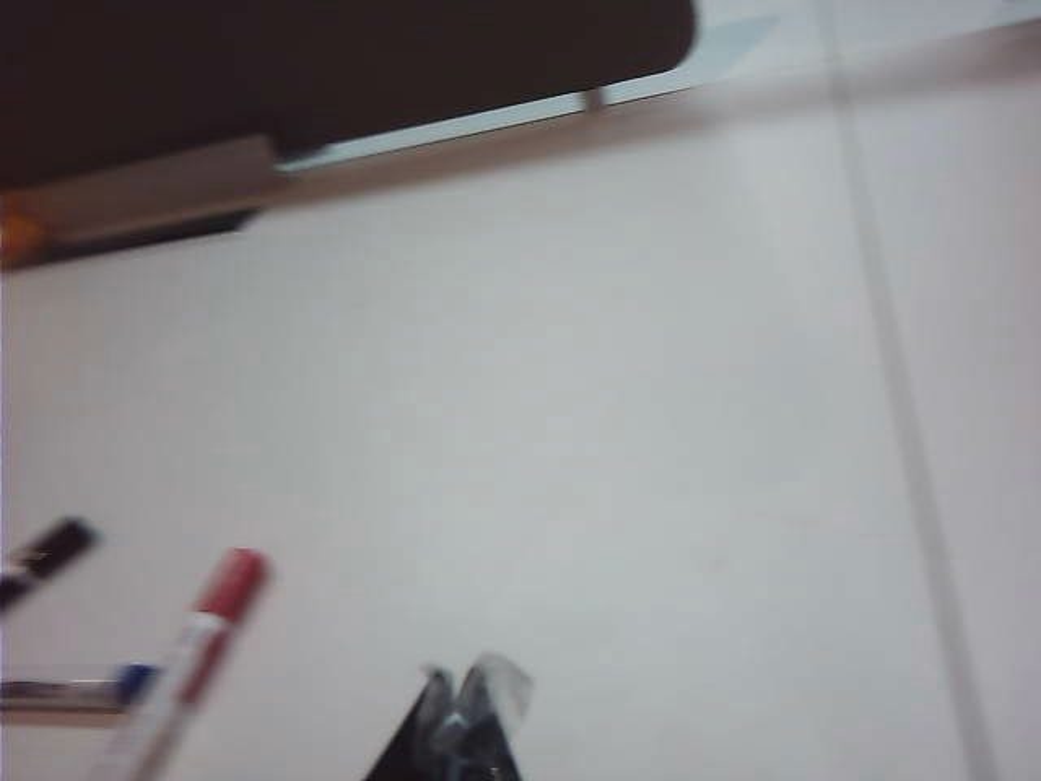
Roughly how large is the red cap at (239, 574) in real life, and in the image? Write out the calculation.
Physical size ≈ 2.8 cm
Edges: (217, 614), (253, 551)
Size in the image = sqrt((253 - 217)^2 + (614 - 551)^2) = 73 px
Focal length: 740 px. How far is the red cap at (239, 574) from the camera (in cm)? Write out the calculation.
Distance = focal length * physical size / size in the image = 740 * 2.8 / 73 = 28.4 cm
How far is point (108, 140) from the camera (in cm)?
80.5
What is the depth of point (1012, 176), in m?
0.392
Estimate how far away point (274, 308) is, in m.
0.523
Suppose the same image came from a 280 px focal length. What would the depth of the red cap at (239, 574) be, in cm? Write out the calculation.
Distance = focal length * physical size / size in the image = 280 * 2.8 / 73 = 10.7 cm
